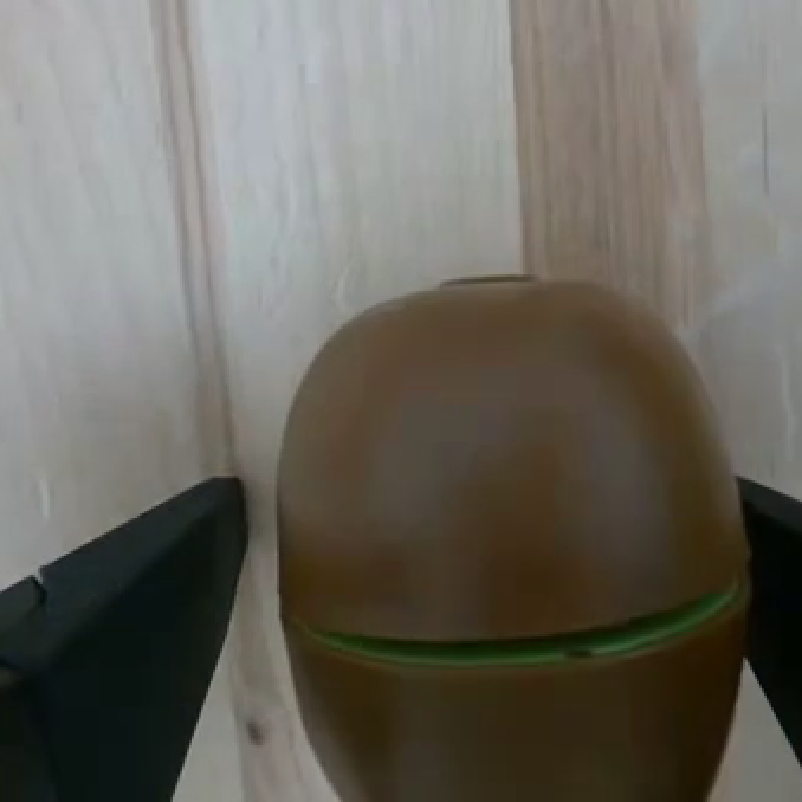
### Fingertips to the brown kiwi located at x=509, y=540: how far? Use millimetres. Tell me briefly.
Something like 36 mm.

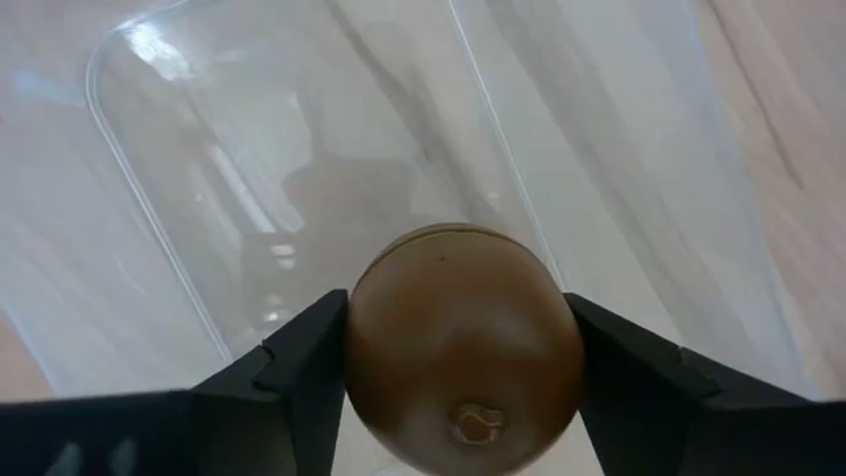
### Fingertips to the brown kiwi located at x=463, y=344: how far? Use millimetres. Tell me briefly.
Something like 34 mm.

